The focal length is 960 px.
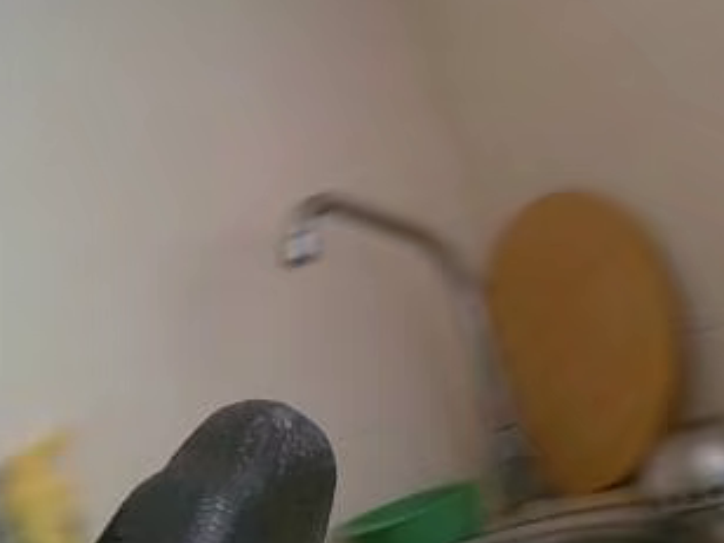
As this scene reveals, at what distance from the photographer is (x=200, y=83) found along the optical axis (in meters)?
0.984

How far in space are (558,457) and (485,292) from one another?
0.639 feet

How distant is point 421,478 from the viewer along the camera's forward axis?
962 millimetres

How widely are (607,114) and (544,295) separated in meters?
0.183

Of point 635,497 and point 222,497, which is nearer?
point 222,497

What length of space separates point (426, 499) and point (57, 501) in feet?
1.053

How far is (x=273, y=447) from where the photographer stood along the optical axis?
9.0cm

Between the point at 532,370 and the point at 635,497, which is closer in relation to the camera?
the point at 635,497

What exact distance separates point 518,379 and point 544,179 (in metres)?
0.199

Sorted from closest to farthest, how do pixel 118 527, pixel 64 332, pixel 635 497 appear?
1. pixel 118 527
2. pixel 635 497
3. pixel 64 332

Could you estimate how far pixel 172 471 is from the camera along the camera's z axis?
0.272 ft

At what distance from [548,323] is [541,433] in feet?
0.353

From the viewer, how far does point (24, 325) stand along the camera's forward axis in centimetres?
89.2

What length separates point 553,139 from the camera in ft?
2.990

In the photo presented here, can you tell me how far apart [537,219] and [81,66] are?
0.447m

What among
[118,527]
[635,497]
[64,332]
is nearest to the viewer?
[118,527]

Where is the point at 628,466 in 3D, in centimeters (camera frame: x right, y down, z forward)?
(23.4, 17.3, 81.9)

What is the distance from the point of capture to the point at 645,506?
0.724 meters

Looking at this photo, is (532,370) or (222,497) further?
(532,370)

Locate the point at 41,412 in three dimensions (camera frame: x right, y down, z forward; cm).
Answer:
(-27.2, 12.3, 87.4)

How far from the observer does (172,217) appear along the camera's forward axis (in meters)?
0.946

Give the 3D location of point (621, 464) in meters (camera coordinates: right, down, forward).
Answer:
(0.229, 0.172, 0.825)

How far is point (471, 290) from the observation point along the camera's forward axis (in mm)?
925
